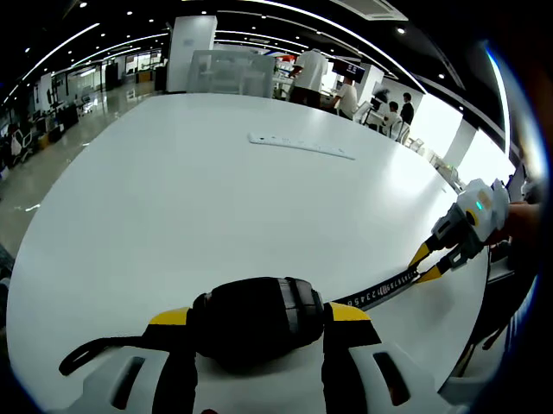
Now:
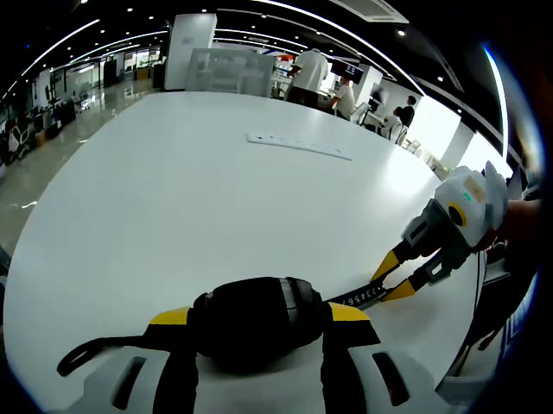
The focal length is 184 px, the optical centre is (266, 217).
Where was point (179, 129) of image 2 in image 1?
[181, 131]
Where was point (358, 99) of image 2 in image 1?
[360, 98]
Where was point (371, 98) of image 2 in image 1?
[373, 97]
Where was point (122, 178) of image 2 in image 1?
[124, 180]
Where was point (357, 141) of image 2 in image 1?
[360, 140]
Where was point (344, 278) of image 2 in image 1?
[346, 277]
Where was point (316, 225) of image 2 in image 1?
[318, 225]
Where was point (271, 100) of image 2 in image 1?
[273, 101]
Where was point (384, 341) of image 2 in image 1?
[384, 341]
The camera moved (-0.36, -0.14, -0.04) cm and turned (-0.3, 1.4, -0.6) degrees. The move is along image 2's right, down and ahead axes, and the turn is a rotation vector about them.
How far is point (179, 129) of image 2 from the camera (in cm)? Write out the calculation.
Match in image 1: (181, 131)
Lens distortion: too large to triangulate
Depth by eye ≈ 34.5 cm
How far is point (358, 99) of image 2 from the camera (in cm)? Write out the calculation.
Match in image 1: (360, 98)
Lens distortion: too large to triangulate
Depth by eye ≈ 367.8 cm
